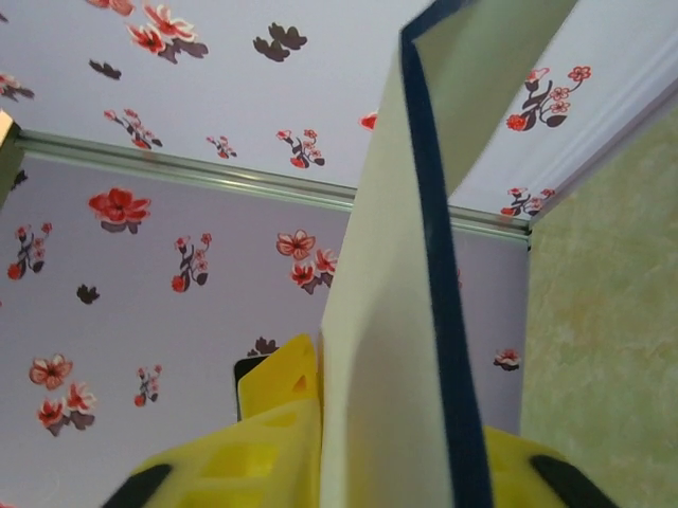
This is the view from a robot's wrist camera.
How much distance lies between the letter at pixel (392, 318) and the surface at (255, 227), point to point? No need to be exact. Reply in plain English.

About 28 inches, straight-line.

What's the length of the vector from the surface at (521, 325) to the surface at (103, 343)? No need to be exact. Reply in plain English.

Looks like 28 inches.

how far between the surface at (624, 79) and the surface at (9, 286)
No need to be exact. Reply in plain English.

It's about 37 inches.

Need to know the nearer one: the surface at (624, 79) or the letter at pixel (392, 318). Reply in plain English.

The nearer one is the letter at pixel (392, 318).

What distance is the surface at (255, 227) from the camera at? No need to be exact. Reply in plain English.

I'd say 30 inches.

